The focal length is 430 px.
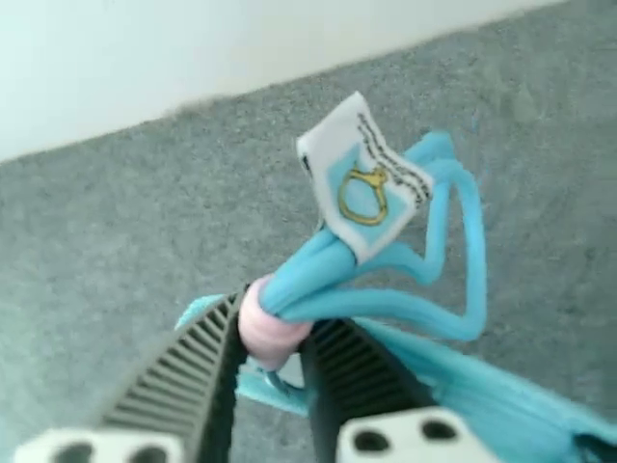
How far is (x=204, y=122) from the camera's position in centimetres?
37.5

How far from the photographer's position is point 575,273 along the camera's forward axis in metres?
0.30

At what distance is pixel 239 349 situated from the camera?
0.11 metres

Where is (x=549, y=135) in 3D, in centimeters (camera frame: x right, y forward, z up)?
(19.0, 34.3, 7.9)

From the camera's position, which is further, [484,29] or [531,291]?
[484,29]

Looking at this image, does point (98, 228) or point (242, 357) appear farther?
point (98, 228)

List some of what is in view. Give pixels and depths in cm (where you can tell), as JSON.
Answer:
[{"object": "pink bead", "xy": [265, 329], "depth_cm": 10.3}, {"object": "blue cord", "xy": [453, 242]}, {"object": "white tag", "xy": [365, 177], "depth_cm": 9.8}]

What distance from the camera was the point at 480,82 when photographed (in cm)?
36.5

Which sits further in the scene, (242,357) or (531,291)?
(531,291)

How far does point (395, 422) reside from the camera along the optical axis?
75mm

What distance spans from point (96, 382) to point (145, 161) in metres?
0.18

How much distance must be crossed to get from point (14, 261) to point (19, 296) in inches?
1.20

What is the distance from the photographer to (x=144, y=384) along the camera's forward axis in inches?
3.43

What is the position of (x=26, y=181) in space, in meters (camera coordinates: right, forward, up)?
(-0.241, 0.374, 0.046)

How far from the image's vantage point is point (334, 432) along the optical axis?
84mm

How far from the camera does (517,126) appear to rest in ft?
1.14

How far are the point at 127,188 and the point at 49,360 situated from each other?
0.14 m

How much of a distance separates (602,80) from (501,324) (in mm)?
226
